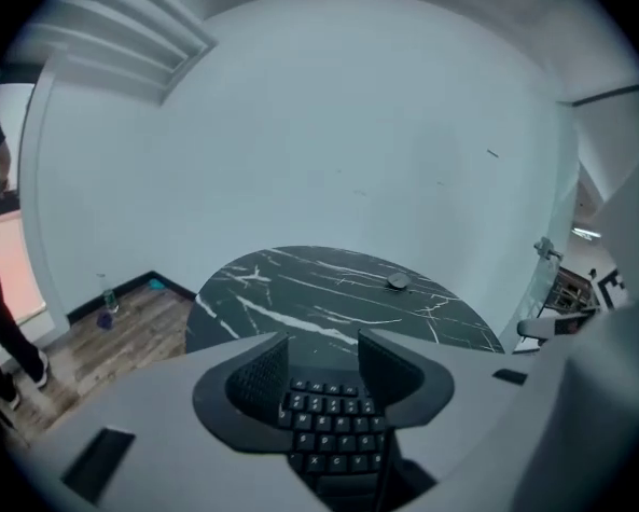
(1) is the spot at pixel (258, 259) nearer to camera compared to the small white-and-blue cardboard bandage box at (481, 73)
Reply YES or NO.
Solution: Small white-and-blue cardboard bandage box not visible
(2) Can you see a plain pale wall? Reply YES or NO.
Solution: YES
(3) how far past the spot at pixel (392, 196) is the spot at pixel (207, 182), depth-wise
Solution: 146mm
